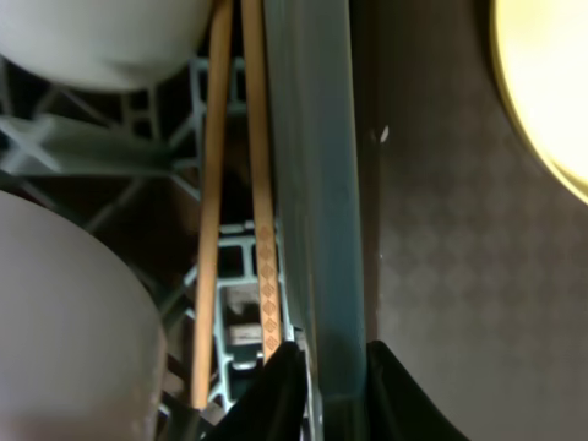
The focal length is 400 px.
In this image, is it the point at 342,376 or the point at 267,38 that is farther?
the point at 267,38

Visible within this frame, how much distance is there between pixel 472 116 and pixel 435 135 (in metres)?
0.019

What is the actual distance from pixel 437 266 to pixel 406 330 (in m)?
0.032

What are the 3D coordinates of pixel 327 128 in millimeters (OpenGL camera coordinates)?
(6, 16, -70)

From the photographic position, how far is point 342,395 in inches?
2.92

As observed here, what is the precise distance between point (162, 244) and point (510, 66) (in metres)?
0.166

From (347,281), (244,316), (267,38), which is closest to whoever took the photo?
(347,281)

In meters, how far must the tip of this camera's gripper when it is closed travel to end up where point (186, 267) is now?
0.092

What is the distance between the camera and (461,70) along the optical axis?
0.165 m

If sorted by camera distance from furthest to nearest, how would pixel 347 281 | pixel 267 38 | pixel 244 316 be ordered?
pixel 244 316 > pixel 267 38 > pixel 347 281

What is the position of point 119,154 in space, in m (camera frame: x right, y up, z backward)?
(-0.066, 0.025, -0.157)

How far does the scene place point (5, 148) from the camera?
0.156 meters

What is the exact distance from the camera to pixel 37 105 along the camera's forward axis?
0.156m

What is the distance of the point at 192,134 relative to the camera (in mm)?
161

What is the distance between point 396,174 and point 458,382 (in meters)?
0.103

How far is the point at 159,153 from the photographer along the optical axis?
16.2 cm

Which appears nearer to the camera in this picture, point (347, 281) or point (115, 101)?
point (347, 281)

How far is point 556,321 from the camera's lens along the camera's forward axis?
18.0 centimetres

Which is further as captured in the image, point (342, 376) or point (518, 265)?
point (518, 265)

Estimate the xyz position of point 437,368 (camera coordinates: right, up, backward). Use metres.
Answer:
(0.068, -0.069, -0.180)

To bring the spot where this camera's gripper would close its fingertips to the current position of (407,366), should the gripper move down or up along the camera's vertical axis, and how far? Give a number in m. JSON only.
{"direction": "down", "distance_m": 0.034}

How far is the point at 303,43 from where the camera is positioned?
0.068 m

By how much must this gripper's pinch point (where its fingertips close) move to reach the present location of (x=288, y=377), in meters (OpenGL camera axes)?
(-0.008, 0.004, 0.020)

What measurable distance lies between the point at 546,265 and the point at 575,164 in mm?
48

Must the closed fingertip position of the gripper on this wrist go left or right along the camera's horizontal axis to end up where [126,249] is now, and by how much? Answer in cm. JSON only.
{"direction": "left", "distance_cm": 7.5}

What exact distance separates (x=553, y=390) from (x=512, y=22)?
0.174 meters

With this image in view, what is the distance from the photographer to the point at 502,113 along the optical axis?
0.549 feet
